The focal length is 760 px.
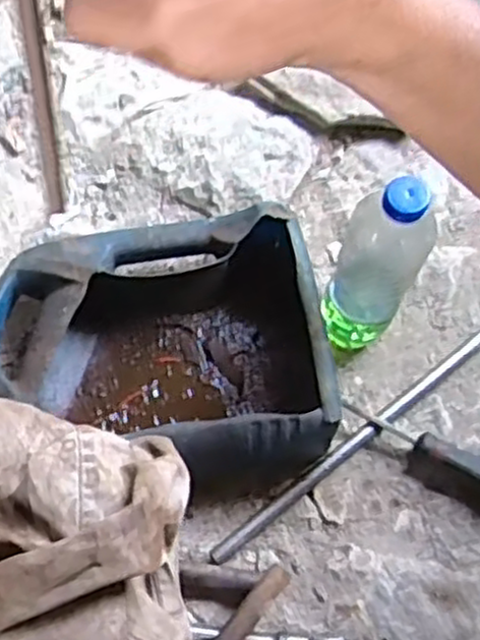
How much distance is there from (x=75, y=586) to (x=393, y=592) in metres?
0.31

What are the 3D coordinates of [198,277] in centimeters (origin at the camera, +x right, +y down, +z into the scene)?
(-4.2, -4.2, 75.0)

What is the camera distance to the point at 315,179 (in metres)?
0.82

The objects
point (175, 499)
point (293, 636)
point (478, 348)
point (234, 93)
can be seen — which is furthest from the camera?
point (234, 93)

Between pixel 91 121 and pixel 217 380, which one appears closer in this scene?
pixel 217 380

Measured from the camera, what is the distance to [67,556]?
1.383ft

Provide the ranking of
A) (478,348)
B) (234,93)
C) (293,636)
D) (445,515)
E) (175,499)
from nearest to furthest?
(175,499) < (293,636) < (445,515) < (478,348) < (234,93)

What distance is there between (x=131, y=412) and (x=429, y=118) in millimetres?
488

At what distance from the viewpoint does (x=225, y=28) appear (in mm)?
260

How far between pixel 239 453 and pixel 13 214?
14.06 inches

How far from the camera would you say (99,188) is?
0.80m

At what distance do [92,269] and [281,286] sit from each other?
0.628ft

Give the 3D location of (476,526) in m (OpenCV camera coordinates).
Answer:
(0.204, 0.181, 0.677)

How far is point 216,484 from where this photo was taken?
25.95 inches

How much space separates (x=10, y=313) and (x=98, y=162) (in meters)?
0.19

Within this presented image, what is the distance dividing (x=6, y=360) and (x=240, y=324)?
232 millimetres

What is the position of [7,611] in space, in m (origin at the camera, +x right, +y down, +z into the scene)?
(-0.128, 0.160, 0.403)

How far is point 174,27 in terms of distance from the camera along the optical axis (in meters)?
0.26

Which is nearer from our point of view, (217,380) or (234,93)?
(217,380)

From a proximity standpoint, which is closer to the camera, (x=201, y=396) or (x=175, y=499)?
(x=175, y=499)

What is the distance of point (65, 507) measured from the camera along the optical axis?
0.47 m

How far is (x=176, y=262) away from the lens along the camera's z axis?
780 millimetres

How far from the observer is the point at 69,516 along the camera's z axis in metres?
0.47
